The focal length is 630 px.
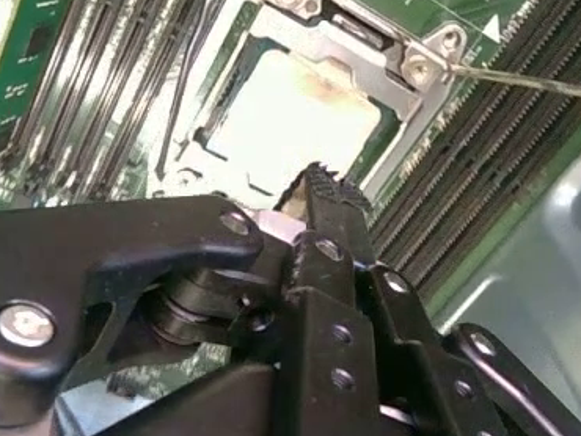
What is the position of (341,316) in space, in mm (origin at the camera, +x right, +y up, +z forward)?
(8, -15, 97)

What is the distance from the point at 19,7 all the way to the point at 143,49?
0.043m

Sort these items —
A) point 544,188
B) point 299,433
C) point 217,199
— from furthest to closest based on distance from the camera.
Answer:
1. point 544,188
2. point 217,199
3. point 299,433

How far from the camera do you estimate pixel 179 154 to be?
0.206m

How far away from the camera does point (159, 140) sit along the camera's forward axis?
8.15 inches

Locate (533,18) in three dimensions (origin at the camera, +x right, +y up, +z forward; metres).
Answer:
(0.074, 0.061, 0.192)

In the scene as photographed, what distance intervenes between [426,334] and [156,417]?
0.189 feet

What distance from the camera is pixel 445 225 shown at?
0.745 ft

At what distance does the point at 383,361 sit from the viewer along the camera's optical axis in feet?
0.349

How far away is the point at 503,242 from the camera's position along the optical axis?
23.2 centimetres

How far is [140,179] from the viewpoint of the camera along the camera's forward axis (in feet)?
0.709

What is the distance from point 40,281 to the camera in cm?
7.6

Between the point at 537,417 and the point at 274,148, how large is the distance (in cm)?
12.4

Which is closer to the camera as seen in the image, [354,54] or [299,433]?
[299,433]

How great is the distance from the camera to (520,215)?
227mm

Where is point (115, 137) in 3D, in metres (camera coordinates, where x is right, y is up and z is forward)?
(-0.058, 0.027, 0.206)

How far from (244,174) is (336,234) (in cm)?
8.0

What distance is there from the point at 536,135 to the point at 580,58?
0.027 metres

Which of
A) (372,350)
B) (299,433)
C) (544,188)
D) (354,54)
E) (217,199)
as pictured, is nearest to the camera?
(299,433)

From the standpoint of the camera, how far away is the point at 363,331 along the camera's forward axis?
9.6cm

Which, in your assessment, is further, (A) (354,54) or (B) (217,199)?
(A) (354,54)

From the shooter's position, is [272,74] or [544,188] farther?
[544,188]
